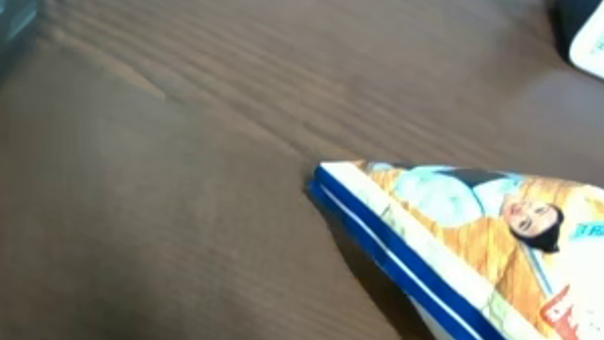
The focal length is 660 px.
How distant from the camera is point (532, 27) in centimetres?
52.2

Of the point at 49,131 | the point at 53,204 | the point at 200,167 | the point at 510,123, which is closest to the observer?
the point at 53,204

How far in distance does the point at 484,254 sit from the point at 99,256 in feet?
0.450

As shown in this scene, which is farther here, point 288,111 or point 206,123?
point 288,111

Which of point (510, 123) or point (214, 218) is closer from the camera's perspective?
point (214, 218)

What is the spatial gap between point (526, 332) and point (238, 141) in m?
0.150

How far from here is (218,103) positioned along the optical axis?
32.5 centimetres

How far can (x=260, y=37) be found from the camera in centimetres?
37.4

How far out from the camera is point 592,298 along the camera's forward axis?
0.778 ft

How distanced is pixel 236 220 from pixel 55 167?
80 millimetres

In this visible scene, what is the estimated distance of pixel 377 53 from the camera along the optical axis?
41.3 cm

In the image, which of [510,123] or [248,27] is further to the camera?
[510,123]

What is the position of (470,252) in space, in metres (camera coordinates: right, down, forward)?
(0.056, 0.028, 0.241)

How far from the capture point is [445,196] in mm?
256

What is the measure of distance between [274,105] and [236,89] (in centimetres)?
2.1

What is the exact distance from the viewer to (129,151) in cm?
28.0

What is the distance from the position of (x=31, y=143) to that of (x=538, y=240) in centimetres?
19.3

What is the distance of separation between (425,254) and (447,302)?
19 mm

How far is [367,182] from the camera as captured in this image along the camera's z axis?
279mm

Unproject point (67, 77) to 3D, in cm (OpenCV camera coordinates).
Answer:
(-11.0, -4.3, 29.2)

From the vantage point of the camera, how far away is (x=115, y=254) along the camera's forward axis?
0.807 ft

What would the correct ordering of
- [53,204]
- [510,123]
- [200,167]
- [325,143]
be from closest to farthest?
[53,204], [200,167], [325,143], [510,123]

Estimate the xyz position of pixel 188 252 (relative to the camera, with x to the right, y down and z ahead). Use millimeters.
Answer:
(-47, 33, 262)
